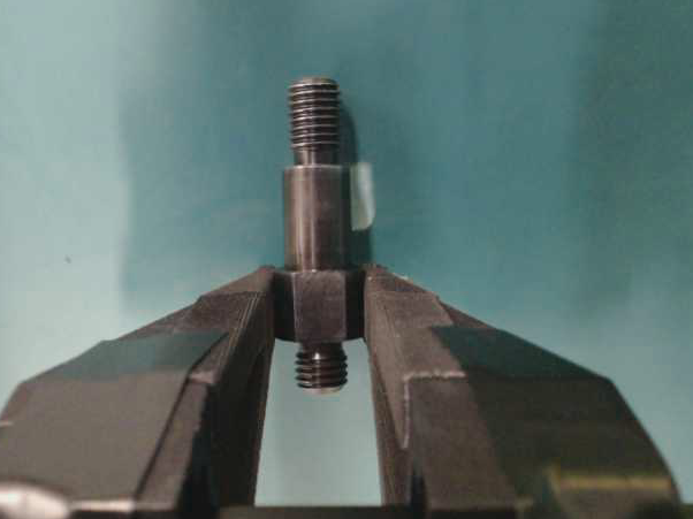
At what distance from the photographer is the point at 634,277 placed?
0.607 ft

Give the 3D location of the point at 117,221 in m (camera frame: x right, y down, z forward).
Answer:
(-0.055, -0.009, 0.179)

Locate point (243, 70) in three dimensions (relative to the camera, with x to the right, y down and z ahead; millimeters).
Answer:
(-24, -43, 171)

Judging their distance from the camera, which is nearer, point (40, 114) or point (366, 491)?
point (40, 114)

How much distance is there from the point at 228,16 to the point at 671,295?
0.126 meters

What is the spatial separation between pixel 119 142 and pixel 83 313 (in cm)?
4.4

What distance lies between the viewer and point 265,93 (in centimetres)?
17.3

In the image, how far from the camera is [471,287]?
18.5 centimetres

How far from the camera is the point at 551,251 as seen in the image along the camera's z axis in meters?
0.183

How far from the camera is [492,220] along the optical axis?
0.181 m

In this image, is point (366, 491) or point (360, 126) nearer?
point (360, 126)

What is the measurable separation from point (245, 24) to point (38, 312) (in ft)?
0.283

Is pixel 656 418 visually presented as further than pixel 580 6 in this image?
Yes

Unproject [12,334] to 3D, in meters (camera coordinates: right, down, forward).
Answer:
(-0.083, 0.019, 0.185)

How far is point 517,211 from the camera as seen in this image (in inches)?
7.11

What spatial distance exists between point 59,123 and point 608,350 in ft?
0.474

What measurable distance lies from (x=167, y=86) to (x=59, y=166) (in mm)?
32

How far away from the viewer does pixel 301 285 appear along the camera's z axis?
0.156 metres

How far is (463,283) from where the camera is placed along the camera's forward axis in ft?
0.605

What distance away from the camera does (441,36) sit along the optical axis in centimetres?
17.1

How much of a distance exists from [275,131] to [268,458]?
84 millimetres
